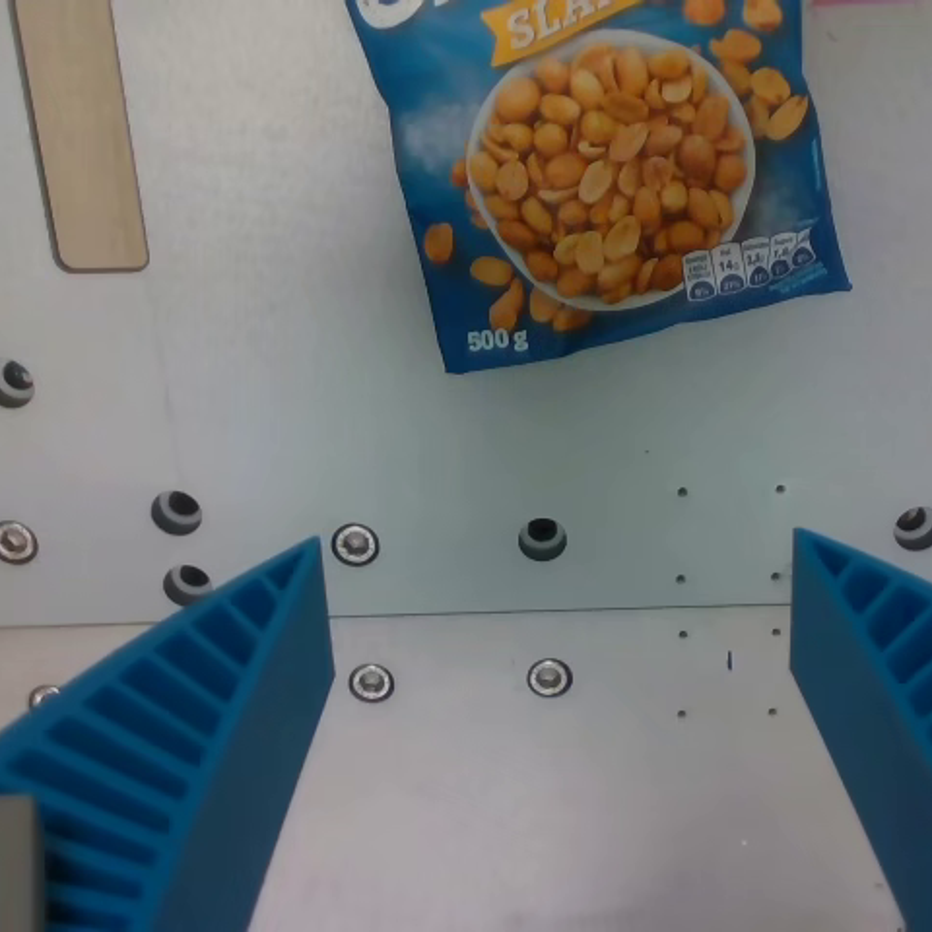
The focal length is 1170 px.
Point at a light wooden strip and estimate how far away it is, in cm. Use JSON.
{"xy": [80, 127], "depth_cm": 38.0}
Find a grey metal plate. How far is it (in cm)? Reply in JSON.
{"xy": [309, 389], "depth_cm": 41.3}
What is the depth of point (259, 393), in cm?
41.4
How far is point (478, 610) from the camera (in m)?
0.447
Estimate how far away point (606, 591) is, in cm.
44.5
